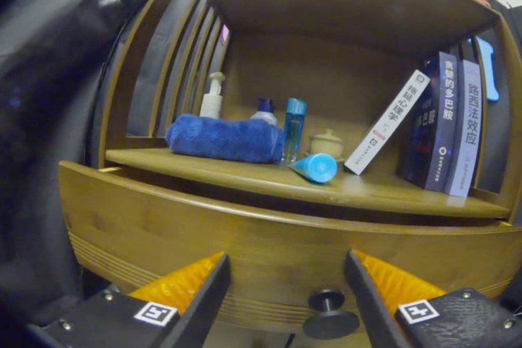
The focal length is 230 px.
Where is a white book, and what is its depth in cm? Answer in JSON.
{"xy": [387, 121], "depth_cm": 36.5}
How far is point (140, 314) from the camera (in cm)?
5.6
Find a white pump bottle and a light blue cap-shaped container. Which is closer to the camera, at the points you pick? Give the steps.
White pump bottle: at (213, 96), depth ≈ 44.4 cm
Light blue cap-shaped container: at (316, 168), depth ≈ 22.9 cm
Compare the depths: 22.9 < 44.4
Closer to the camera: light blue cap-shaped container
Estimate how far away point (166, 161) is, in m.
0.231
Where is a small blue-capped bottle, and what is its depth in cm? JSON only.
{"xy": [264, 111], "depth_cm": 48.1}
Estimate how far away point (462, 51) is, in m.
0.318
